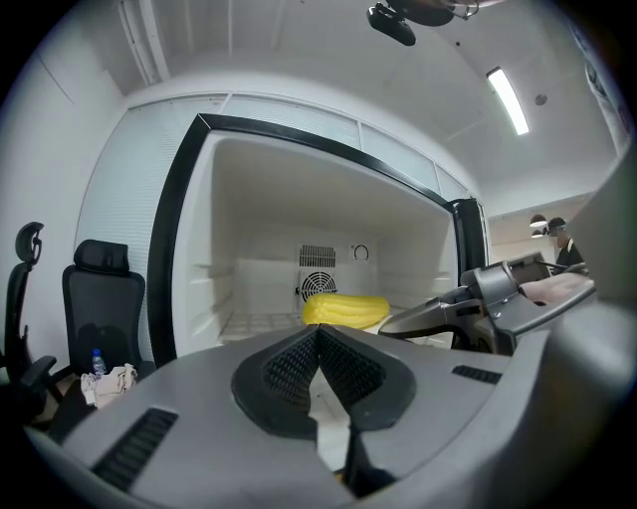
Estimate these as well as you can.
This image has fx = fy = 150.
### The spot at pixel [318, 126] or the spot at pixel [249, 214], farther from camera?
spot at pixel [318, 126]

### The spot at pixel [196, 343] or the spot at pixel [293, 229], farther from camera?
spot at pixel [293, 229]

### The spot at pixel [222, 197] or the spot at pixel [373, 232], farther from camera?
spot at pixel [373, 232]

